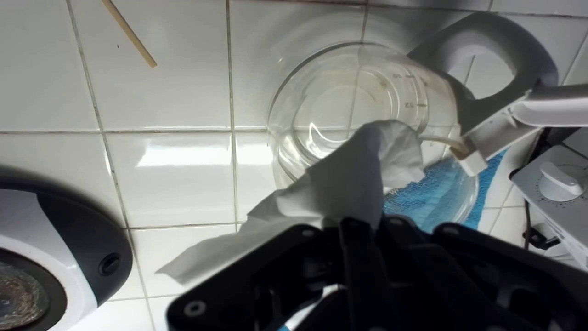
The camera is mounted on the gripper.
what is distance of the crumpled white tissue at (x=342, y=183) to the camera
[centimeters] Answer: ~15 cm
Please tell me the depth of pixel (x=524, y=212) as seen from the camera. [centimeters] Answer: ~45 cm
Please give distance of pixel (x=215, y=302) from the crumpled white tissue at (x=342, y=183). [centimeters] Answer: ~8 cm
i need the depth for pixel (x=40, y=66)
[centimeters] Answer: ~26 cm
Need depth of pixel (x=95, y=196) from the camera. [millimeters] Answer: ~330 mm
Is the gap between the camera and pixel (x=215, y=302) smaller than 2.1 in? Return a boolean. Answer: false
